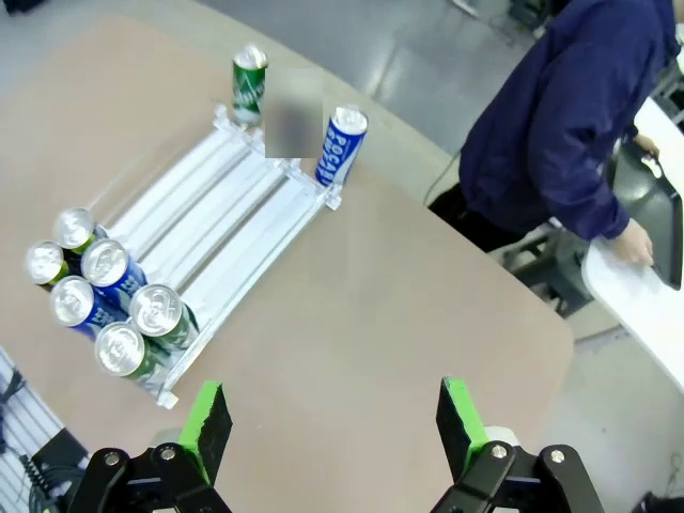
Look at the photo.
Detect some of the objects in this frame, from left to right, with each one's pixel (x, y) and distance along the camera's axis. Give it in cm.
1. green soda can: [45, 263]; 33.4 cm
2. blue soda can: [75, 304]; 31.5 cm
3. green soda can: [76, 229]; 35.5 cm
4. blue soda can: [112, 271]; 33.6 cm
5. green soda can: [121, 351]; 31.2 cm
6. green soda can: [157, 311]; 33.3 cm
7. white can rack: [213, 223]; 51.9 cm
8. green soda can: [250, 64]; 48.0 cm
9. blue soda can: [347, 128]; 47.3 cm
10. white table: [652, 312]; 66.7 cm

